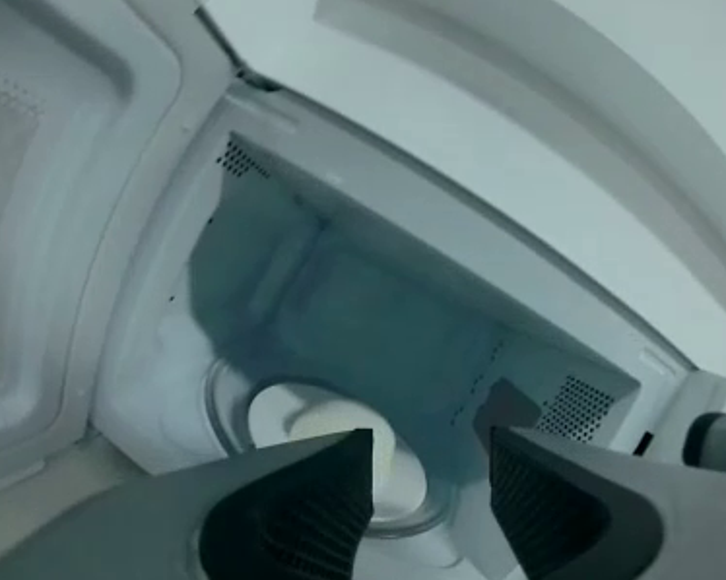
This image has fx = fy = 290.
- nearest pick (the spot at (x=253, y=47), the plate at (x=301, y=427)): The plate at (x=301, y=427)
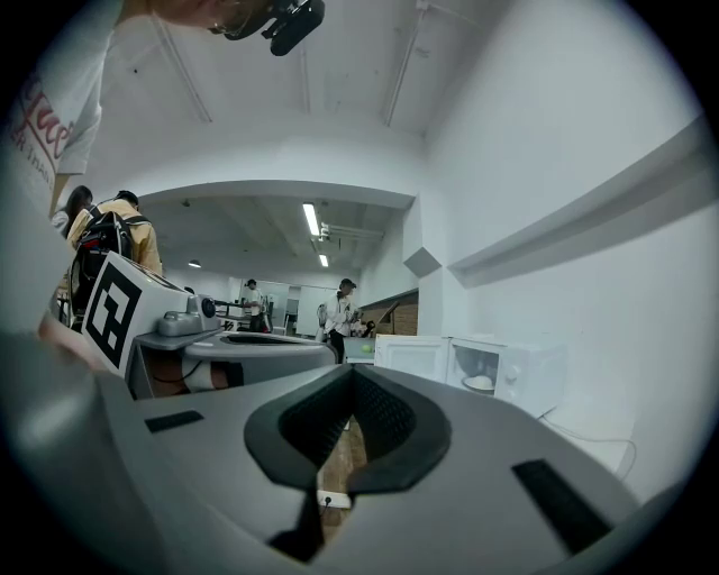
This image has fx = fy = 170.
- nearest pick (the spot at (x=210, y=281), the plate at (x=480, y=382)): The plate at (x=480, y=382)
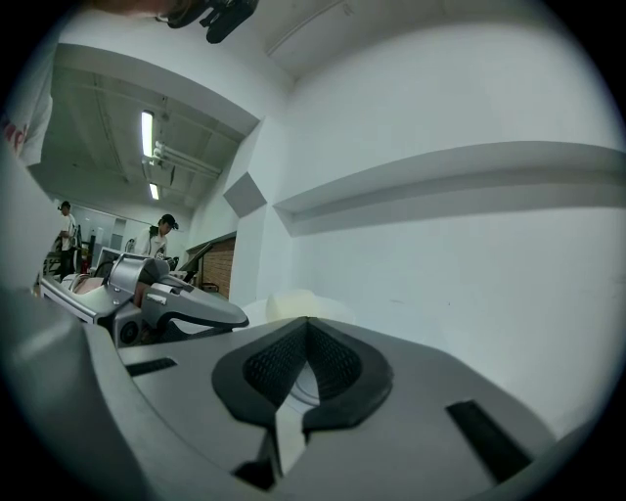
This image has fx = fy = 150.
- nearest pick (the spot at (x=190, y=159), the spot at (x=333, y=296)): The spot at (x=333, y=296)
